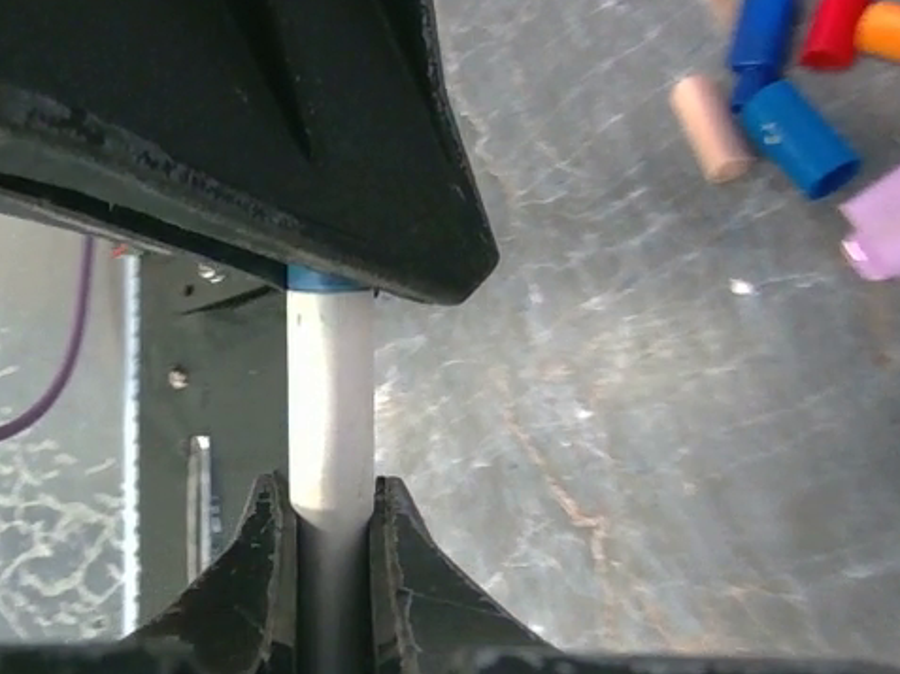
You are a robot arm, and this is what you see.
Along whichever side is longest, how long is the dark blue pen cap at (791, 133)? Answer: ~3.3 cm
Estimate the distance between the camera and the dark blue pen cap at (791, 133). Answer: ~21.2 cm
